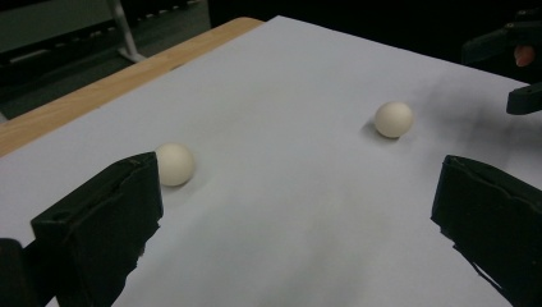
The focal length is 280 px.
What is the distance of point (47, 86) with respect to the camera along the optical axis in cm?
153.8

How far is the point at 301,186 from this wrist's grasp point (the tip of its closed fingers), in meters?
0.158

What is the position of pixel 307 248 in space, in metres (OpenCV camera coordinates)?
(0.029, 0.076, 0.224)

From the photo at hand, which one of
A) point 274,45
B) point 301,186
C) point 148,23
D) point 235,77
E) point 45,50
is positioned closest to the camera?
point 301,186

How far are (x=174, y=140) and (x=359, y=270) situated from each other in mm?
228

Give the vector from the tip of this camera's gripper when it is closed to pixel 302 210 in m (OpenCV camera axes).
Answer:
(0.018, 0.043, 0.136)

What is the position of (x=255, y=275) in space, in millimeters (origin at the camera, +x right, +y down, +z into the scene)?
(-12, 91, 208)

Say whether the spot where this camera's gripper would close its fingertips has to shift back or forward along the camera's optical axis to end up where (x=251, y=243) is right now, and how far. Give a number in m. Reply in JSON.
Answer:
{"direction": "forward", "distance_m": 0.112}

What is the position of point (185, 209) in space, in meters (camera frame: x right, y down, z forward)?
(-0.076, 0.049, 0.248)

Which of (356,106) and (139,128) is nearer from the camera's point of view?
(139,128)

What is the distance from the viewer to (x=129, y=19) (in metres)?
2.068

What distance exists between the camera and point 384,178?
0.277 m

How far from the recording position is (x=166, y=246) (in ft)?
0.731

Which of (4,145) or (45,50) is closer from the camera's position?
(4,145)

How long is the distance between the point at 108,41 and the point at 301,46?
1.966 m

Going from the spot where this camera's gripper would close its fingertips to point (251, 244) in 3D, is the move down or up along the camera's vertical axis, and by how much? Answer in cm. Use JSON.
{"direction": "down", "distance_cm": 6.6}

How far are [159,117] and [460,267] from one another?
339mm

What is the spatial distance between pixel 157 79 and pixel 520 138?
18.56 inches

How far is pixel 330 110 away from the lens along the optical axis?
354mm

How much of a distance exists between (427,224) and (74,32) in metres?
2.249

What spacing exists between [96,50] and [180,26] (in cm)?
63.6

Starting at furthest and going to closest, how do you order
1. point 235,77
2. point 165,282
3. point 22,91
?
point 22,91, point 235,77, point 165,282

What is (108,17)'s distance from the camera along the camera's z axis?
1.587 m

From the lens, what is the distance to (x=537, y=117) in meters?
0.354

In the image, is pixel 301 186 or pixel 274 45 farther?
pixel 274 45

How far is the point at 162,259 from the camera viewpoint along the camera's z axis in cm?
21.5

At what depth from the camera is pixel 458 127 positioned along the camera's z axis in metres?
0.336
